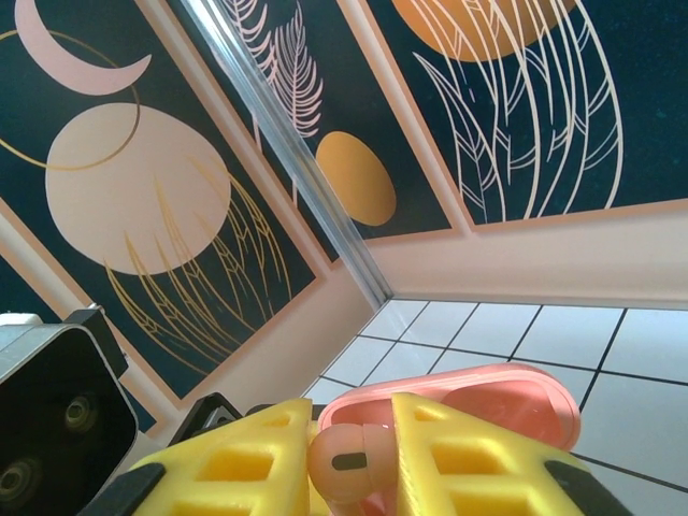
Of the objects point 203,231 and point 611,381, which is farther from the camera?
point 203,231

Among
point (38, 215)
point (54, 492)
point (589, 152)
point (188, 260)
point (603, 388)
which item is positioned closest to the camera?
point (54, 492)

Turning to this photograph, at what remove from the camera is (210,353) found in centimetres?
67.6

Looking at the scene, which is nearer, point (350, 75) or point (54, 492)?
point (54, 492)

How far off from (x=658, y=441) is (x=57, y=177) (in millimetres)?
730

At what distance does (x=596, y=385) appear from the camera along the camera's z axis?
1.379 ft

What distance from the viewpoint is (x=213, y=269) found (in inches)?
26.99

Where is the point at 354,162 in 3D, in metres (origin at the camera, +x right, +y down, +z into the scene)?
(0.017, -0.164, 0.698)

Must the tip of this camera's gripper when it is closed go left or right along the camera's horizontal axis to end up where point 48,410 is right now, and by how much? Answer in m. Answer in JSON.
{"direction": "left", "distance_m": 0.067}

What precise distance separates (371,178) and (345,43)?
20.8 centimetres

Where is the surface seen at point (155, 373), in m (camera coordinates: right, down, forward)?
(-0.280, 0.165, 0.628)

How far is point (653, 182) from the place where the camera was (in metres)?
0.418

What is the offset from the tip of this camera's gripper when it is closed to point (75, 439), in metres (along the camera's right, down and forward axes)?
(-0.065, 0.007, 0.005)

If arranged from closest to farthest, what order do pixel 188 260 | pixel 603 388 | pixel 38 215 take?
pixel 603 388 < pixel 38 215 < pixel 188 260

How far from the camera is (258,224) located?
73.4 cm

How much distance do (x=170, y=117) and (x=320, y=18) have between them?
275mm

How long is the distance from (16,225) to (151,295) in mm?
188

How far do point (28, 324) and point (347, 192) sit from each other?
67.7 centimetres

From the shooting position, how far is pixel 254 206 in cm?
73.0

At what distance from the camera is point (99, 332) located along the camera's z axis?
0.121 metres

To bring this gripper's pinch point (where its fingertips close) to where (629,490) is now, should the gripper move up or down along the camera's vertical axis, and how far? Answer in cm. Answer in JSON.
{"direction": "down", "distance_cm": 14.4}

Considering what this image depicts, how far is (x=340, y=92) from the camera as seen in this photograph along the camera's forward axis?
624mm

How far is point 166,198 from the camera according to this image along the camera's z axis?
649mm

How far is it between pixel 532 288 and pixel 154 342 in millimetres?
555

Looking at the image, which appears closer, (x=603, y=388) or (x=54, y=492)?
(x=54, y=492)

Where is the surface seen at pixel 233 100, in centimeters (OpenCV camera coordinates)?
(-18.6, -27.4, 71.6)

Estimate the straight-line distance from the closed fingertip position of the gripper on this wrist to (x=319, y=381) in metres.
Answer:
0.627
